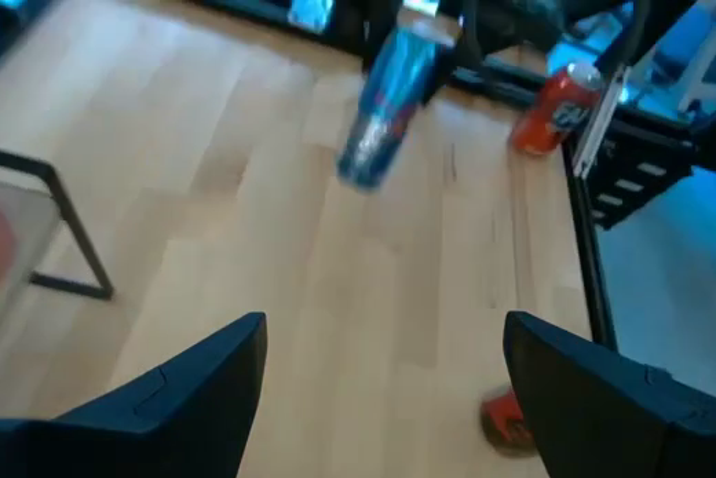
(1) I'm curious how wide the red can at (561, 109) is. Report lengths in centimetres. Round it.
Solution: 6
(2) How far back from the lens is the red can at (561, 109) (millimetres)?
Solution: 557
